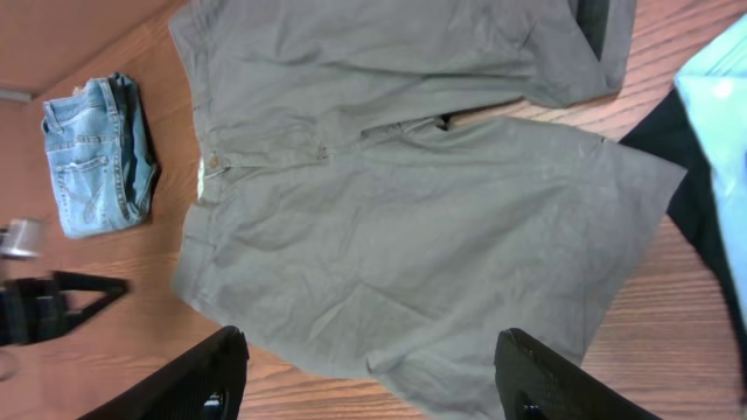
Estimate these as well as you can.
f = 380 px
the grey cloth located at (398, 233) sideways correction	27 mm to the right
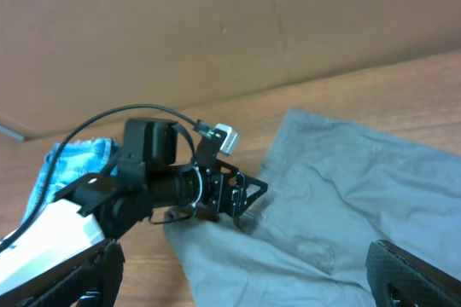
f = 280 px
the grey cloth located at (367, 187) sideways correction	215 mm to the right
